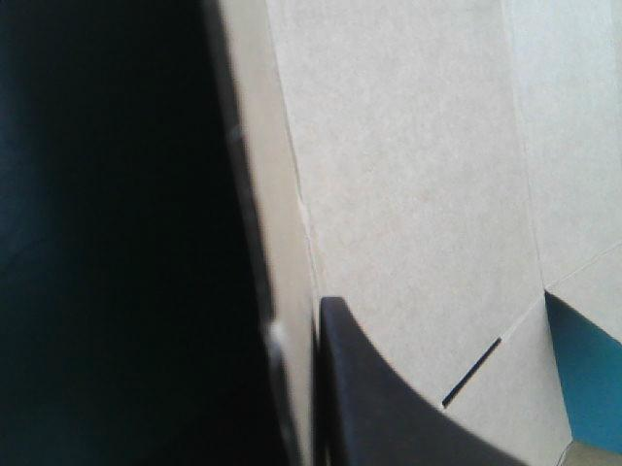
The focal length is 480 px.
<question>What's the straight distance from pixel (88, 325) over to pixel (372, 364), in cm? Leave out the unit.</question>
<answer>10.4</answer>
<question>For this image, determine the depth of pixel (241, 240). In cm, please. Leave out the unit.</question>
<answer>18.0</answer>
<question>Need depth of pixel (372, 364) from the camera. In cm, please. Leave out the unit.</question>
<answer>8.5</answer>
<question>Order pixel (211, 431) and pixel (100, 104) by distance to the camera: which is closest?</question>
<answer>pixel (211, 431)</answer>
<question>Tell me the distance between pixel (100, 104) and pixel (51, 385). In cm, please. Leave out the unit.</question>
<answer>8.7</answer>
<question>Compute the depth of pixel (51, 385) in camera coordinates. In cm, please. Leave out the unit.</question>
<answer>14.6</answer>
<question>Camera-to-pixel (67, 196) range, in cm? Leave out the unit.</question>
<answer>14.6</answer>
